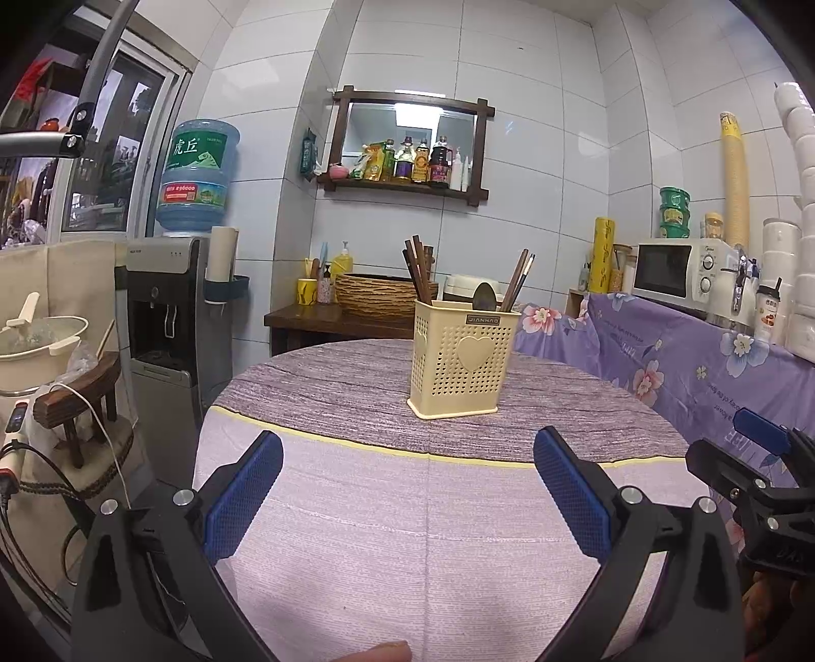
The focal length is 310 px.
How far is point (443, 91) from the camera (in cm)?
117.6
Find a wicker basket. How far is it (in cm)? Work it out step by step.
Location: (388, 297)
Edges: (373, 317), (377, 275)
Apparent size = √((377 - 373)² + (317 - 275)²) = 42 px
True size ≈ 14.2 cm
Depth = focal length · true size / apparent size = 310 · 14.2 / 42 = 104.8 cm
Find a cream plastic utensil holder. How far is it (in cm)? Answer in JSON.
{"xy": [462, 348], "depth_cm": 40.3}
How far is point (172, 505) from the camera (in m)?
0.055
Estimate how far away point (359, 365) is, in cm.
59.4
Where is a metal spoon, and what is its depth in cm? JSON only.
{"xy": [485, 295], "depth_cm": 45.8}
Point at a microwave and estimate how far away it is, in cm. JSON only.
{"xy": [666, 281], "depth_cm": 83.0}
